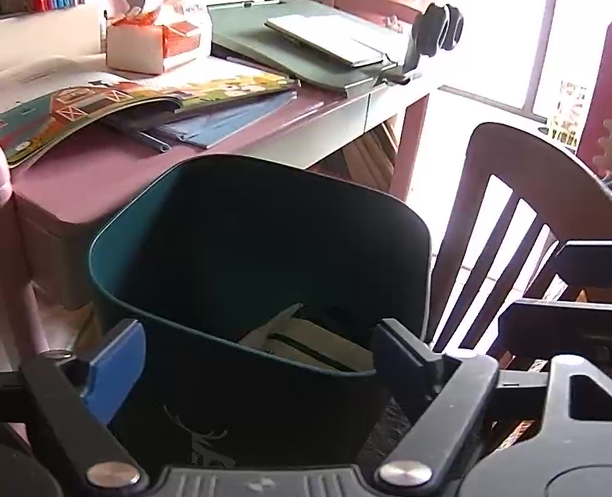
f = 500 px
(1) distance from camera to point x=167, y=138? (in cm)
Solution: About 46.0 cm
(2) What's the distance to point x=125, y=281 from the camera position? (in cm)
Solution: About 37.5 cm
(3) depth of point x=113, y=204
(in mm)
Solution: About 365 mm
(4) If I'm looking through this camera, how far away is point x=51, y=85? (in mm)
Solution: About 472 mm
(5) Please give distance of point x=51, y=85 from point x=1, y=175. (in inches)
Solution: About 7.3 in
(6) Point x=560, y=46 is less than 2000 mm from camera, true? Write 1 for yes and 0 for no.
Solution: 0
